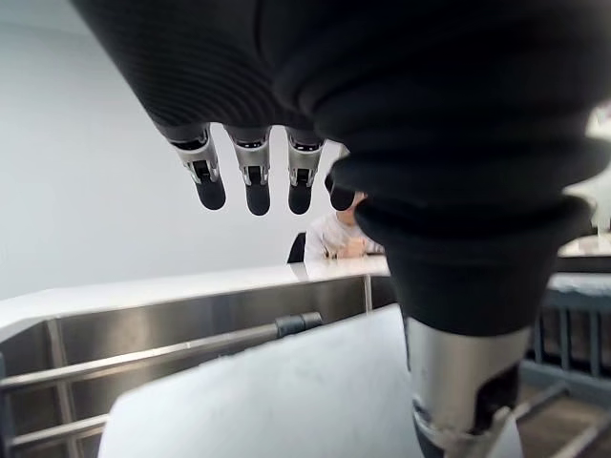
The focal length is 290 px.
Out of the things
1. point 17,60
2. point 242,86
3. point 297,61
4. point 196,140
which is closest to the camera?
point 297,61

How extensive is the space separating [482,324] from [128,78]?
4.46 inches

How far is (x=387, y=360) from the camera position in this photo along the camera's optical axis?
131 mm

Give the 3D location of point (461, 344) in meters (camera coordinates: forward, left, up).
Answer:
(0.068, -0.034, -0.025)

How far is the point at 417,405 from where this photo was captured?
81mm

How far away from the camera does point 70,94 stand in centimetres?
134.5

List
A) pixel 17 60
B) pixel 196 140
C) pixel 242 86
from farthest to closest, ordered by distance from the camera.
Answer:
pixel 17 60 > pixel 196 140 > pixel 242 86

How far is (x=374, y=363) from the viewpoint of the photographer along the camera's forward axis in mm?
130

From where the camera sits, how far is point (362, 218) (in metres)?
0.069

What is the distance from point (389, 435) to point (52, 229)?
1776mm

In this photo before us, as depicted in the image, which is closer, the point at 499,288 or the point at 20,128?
the point at 499,288

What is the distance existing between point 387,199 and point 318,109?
2.5 centimetres

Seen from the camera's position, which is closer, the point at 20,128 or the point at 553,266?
the point at 553,266

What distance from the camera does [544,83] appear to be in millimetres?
46

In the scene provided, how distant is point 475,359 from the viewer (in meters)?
0.068

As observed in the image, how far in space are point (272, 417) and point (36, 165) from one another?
1776 millimetres

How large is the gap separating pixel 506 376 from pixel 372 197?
5.4 cm

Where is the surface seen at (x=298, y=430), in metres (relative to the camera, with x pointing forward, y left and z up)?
(0.109, 0.006, -0.073)

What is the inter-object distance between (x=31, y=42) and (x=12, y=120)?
361 mm

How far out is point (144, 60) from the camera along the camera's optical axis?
72 mm

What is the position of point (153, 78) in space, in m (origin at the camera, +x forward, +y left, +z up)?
(0.076, 0.042, 0.041)

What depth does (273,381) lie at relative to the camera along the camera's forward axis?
0.127 metres

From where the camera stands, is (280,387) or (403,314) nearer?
(403,314)
